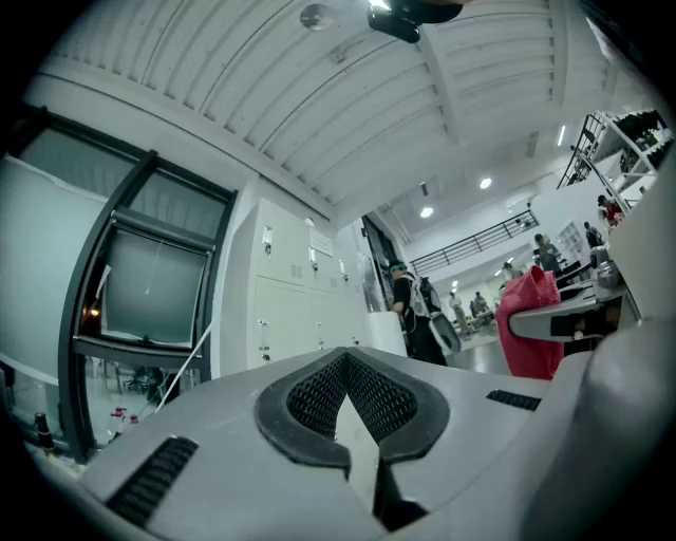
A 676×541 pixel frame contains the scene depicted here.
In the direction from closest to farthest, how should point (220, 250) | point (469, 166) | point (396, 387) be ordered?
point (396, 387), point (220, 250), point (469, 166)

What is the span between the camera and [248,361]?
439 millimetres

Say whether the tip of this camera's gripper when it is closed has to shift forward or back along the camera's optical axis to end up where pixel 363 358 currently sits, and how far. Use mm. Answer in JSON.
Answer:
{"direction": "back", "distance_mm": 20}

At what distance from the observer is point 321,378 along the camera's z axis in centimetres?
7.7

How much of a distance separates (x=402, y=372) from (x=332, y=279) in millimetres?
935

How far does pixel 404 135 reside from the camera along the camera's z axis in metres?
1.401

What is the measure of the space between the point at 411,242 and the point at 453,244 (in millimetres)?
1850

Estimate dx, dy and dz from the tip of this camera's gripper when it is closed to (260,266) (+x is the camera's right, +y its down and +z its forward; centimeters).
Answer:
(-34.5, -6.3, 51.2)

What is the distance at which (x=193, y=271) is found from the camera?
99.2 cm

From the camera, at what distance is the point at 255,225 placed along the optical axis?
2.227 ft

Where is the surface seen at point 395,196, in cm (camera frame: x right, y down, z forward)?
(70.8, -95.3, 191.0)

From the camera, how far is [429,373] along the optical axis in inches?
2.64

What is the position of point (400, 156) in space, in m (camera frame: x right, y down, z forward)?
(0.721, -1.359, 1.627)

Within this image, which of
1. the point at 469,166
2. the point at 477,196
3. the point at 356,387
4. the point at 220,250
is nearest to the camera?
the point at 356,387

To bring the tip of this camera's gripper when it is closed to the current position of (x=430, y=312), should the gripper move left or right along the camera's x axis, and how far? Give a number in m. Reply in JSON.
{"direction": "right", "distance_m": 0.899}

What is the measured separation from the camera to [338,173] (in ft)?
5.910

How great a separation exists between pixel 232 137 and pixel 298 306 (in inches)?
68.82

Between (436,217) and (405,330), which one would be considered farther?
(436,217)

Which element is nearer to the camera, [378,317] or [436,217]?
[378,317]

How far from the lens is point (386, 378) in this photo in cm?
7.0

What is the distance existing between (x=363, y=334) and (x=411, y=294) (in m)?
0.757

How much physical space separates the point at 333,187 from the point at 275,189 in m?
0.772

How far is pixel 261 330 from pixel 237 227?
0.956 m

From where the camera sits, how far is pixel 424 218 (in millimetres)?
6031

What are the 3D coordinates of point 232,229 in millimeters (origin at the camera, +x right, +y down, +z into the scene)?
(-838, -304, 1077)

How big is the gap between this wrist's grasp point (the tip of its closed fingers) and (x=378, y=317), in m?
1.187

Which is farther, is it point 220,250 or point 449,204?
point 449,204
